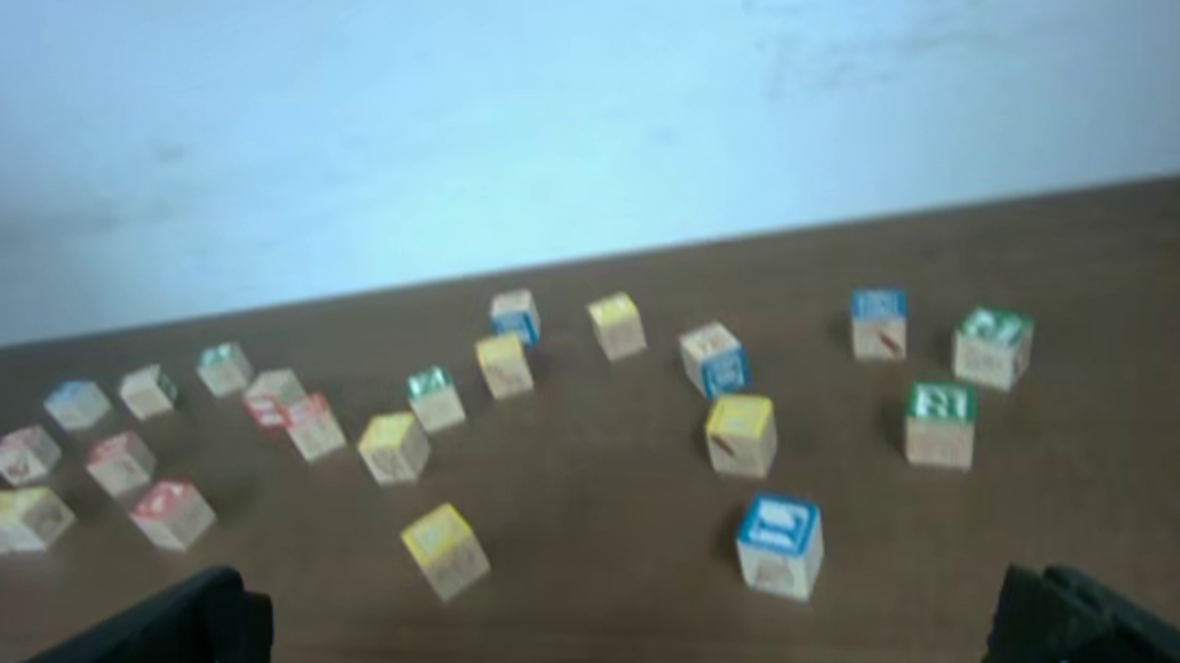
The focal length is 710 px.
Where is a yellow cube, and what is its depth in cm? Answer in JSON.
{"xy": [740, 430], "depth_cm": 37.8}
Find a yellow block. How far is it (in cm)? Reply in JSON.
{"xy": [439, 531], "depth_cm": 37.2}
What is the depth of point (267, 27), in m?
0.585
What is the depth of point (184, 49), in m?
0.604
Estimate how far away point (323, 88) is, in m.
0.608
